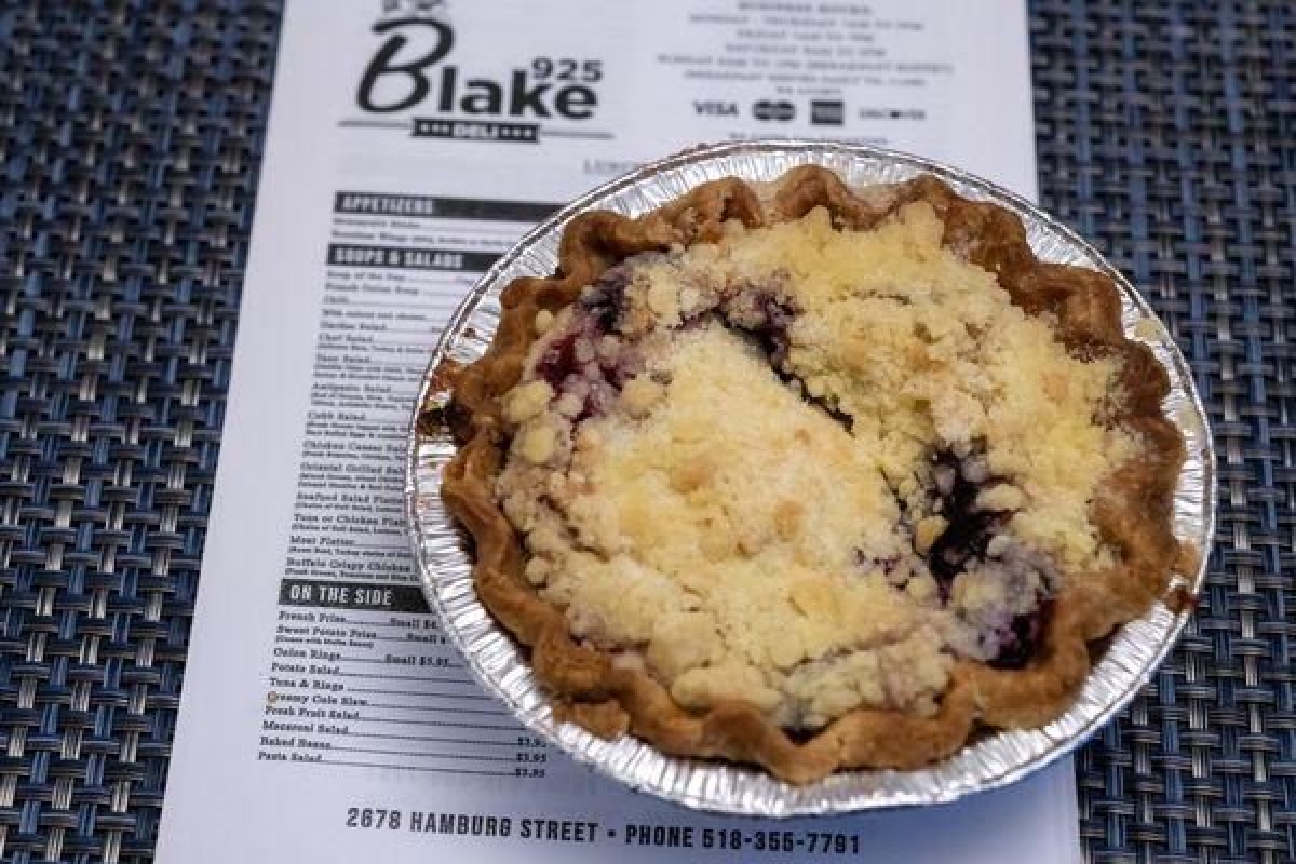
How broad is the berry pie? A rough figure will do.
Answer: 181 mm
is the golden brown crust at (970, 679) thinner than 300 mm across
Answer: yes
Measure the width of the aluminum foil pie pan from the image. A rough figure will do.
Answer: 196 mm
